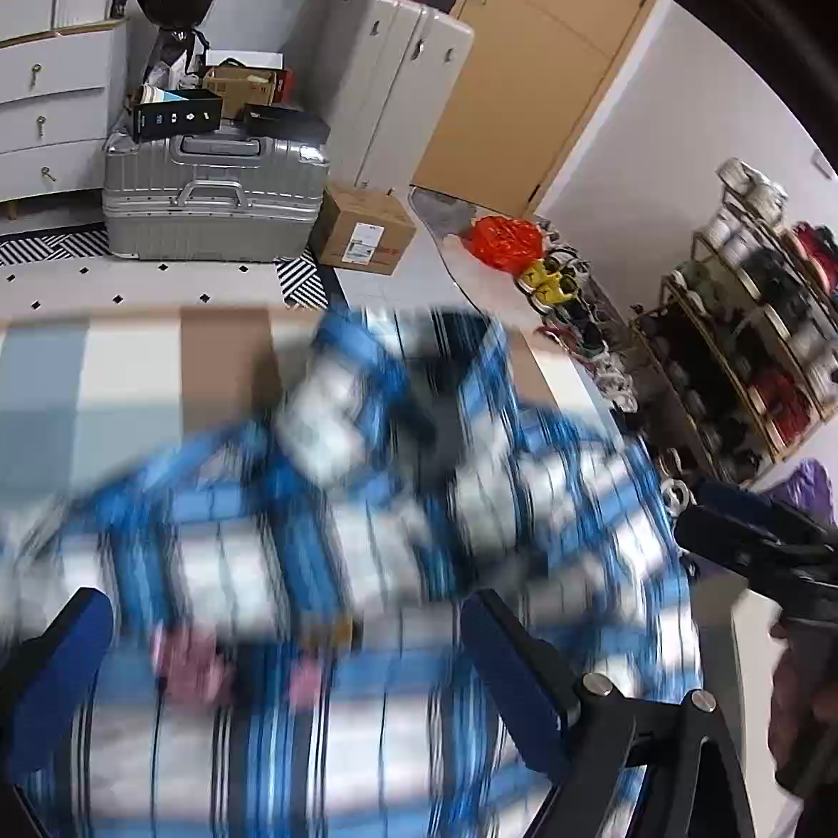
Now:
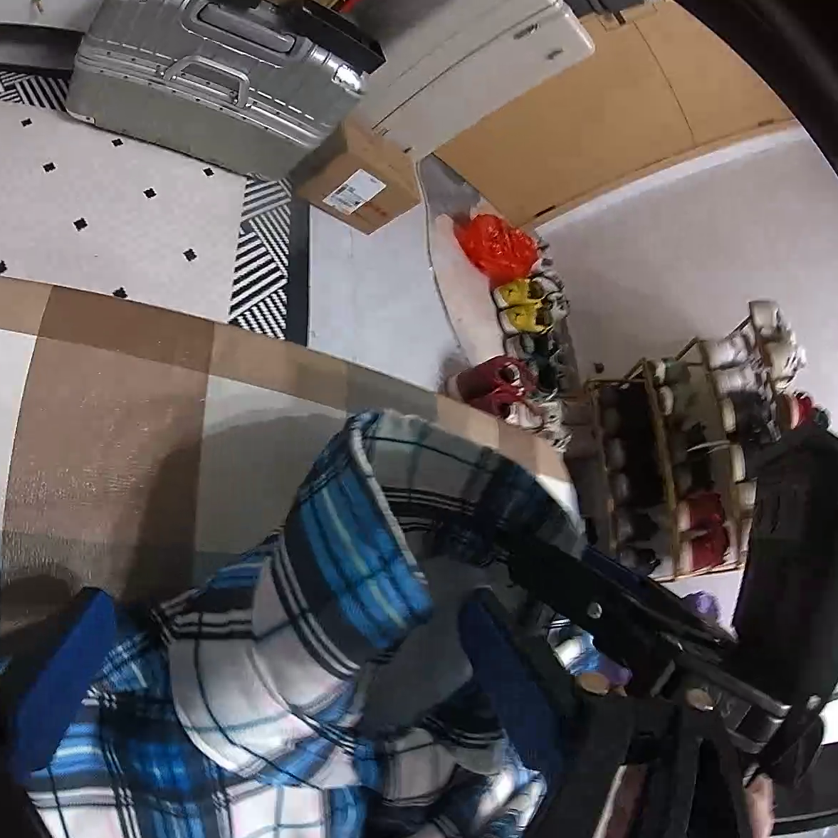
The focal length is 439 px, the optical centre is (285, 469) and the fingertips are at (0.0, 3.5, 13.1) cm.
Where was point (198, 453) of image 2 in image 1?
[274, 357]
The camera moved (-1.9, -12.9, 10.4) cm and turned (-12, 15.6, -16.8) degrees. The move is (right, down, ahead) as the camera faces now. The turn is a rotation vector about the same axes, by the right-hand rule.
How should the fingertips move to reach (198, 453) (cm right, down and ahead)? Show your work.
Match in image 1: (274, 357)
Lens distortion: small
Without the rotation = (274, 357) rotated by (12, -15.6, 16.8) degrees = (198, 230)
Disparity in y = 230 - 453 = -223 px
Pixels from centre = 230 - 469 = -239 px
Depth = (focal length * move down - pixels from centre * move ahead) / disparity = (439 * (-12.9) - (-239) * 10.4) / (-223) = (-5663.1 - (-2485.6)) / (-223) = -3177.5 / (-223) = 14.2 cm
Right of the camera = (x - centre x) * depth / focal length = (198 - 285) * 14.2 / 439 = -2.8 cm
Down from the camera = (y - centre y) * depth / focal length = (453 - 469) * 14.2 / 439 = -0.5 cm
From the fingertips = (right, down, depth) - fingertips = (-2.8, -0.5, 14.2) - (0.0, 3.5, 13.1) = (-2.8, -4.0, 1.1) cm
Would the fingertips close on that exact spot? no
